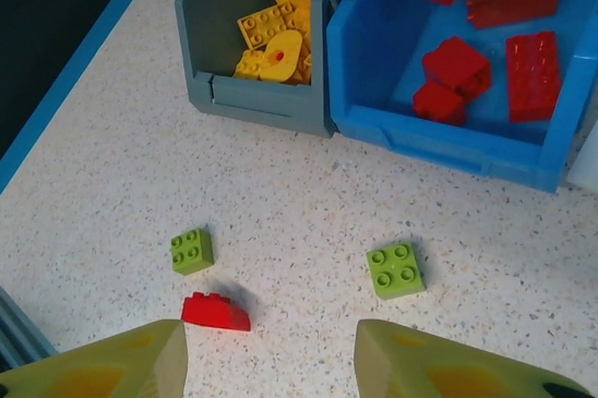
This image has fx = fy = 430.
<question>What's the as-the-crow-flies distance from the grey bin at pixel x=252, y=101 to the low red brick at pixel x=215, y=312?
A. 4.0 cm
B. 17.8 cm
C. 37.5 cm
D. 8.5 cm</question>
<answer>B</answer>
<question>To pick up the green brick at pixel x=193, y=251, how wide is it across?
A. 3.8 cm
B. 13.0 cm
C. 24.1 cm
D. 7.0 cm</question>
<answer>A</answer>
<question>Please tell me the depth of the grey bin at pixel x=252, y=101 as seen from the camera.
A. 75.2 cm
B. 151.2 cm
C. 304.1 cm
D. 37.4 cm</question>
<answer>D</answer>
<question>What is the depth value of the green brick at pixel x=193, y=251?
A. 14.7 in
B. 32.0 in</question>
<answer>A</answer>
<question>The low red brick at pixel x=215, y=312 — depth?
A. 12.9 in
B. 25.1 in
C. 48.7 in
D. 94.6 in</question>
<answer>A</answer>
